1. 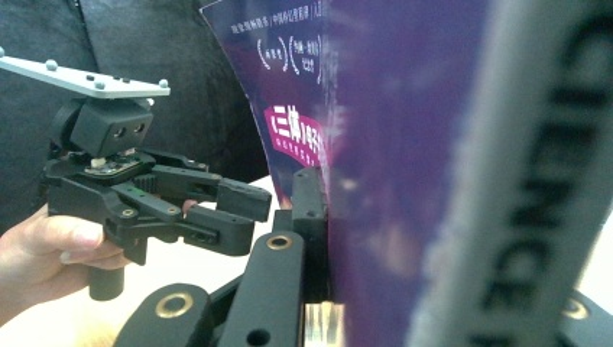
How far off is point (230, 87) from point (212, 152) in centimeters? 28.1 cm
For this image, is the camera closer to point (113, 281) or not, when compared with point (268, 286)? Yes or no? no
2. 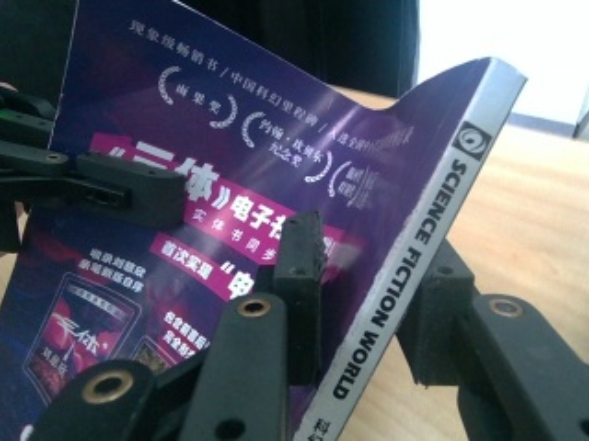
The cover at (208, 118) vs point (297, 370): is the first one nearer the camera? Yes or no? no
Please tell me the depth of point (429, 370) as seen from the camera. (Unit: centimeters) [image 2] 7.5 cm
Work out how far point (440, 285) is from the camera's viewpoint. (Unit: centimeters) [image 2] 7.0 cm
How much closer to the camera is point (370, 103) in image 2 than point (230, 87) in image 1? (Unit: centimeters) 74.1 cm
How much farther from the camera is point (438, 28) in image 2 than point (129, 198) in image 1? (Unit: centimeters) 153.0 cm
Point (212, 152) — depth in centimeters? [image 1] 133.2 cm
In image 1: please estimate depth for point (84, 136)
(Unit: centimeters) 19.0 cm
